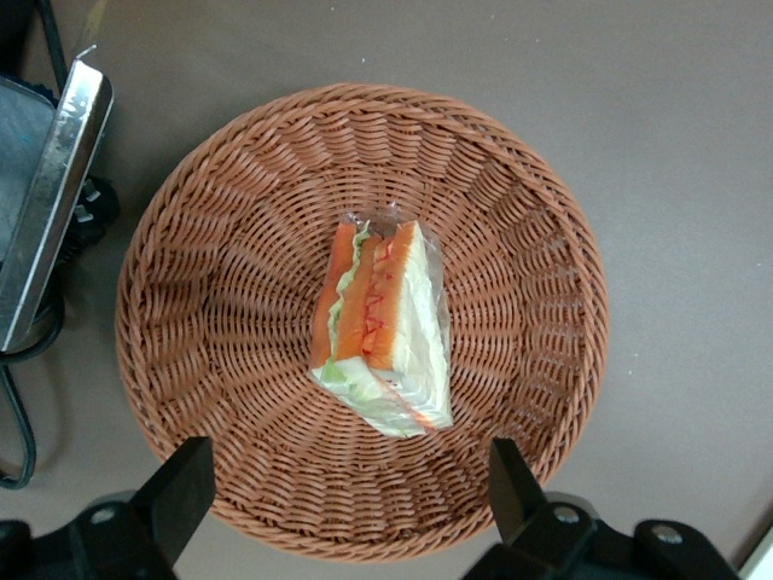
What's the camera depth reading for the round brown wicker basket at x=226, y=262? approx. 30.5 centimeters
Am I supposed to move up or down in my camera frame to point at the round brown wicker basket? up
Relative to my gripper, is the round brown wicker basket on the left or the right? left
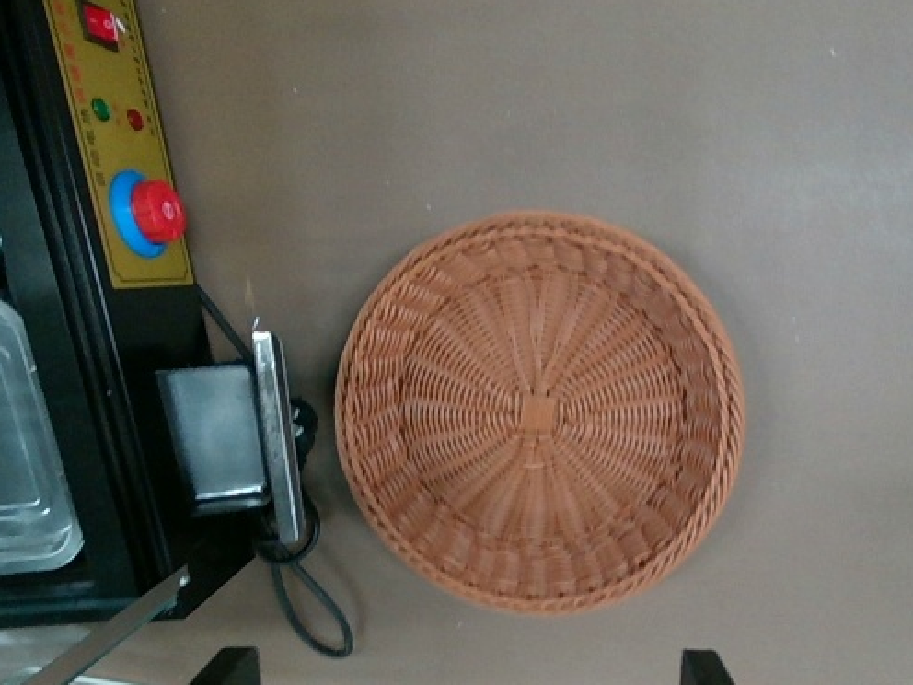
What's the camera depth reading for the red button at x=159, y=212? approx. 47.7 centimeters
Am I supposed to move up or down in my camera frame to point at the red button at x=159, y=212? up
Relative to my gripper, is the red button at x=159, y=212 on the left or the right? left
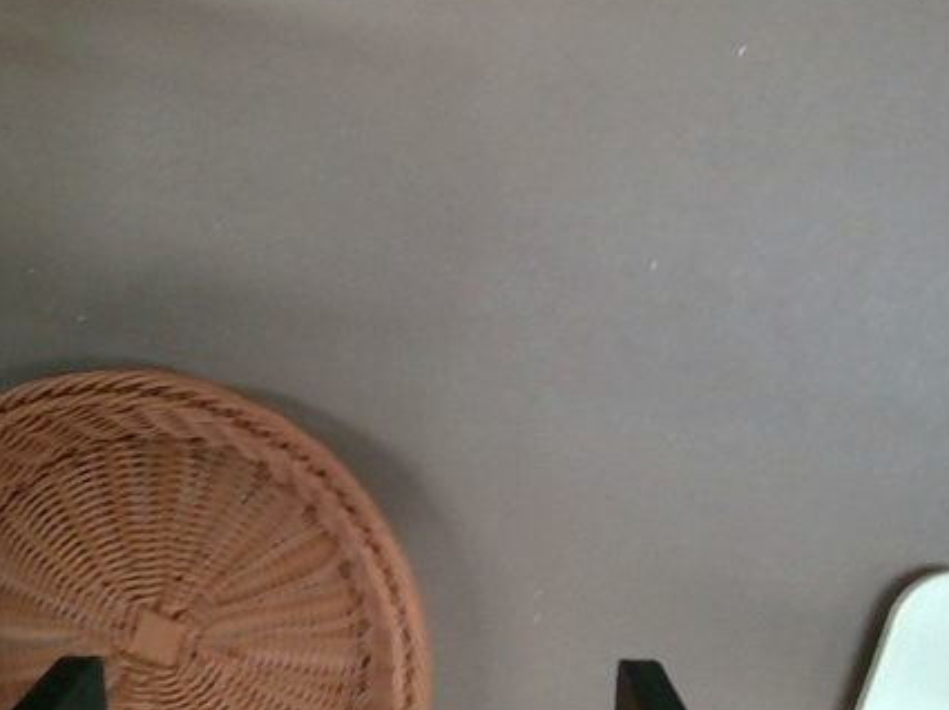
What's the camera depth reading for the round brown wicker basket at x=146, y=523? approx. 45.5 centimeters
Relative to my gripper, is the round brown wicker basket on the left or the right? left
